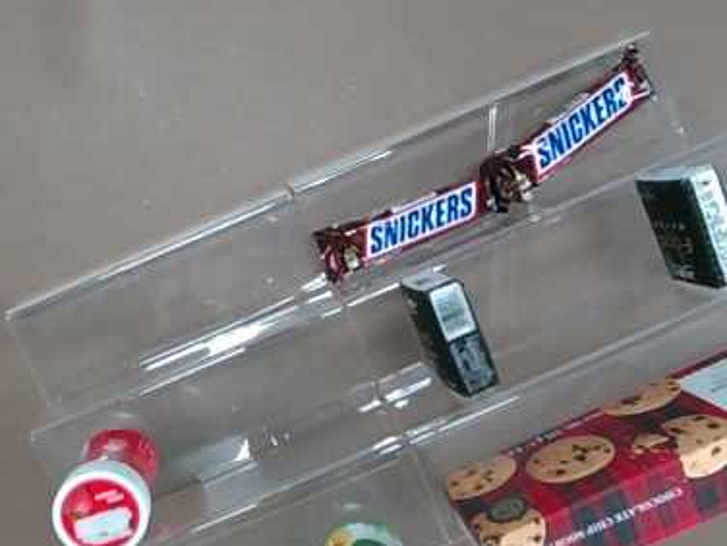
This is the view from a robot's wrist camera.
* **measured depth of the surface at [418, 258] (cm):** 57.7
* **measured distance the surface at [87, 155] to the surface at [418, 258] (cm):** 25.6
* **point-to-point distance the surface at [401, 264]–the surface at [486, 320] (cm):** 9.3
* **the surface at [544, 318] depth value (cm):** 62.5
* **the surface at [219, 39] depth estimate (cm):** 56.2
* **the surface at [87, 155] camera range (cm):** 55.2
